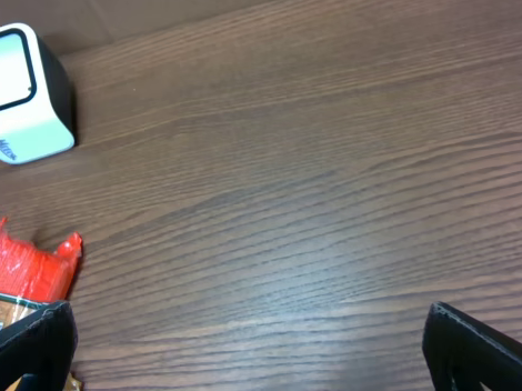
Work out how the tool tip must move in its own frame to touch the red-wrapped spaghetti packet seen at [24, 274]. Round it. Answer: Left by 19 cm, down by 12 cm and forward by 17 cm
